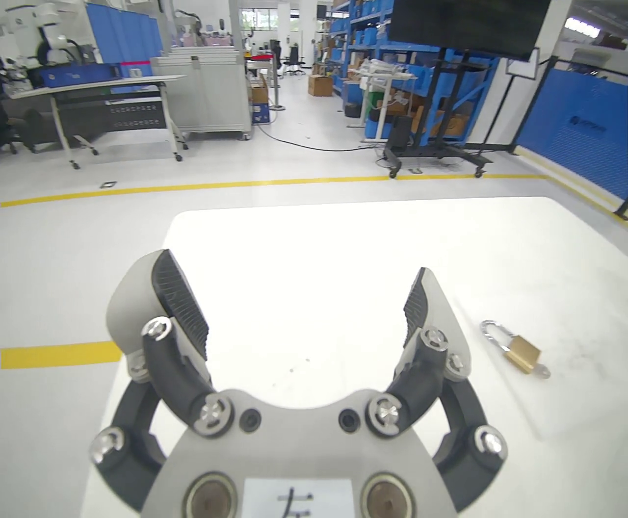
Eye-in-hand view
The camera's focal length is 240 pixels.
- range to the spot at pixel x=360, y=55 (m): 4.24
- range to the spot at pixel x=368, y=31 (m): 3.60
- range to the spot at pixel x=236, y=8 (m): 2.17
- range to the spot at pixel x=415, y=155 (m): 2.37
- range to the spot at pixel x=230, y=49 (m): 2.32
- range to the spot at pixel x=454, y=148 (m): 2.36
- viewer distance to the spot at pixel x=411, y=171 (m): 2.34
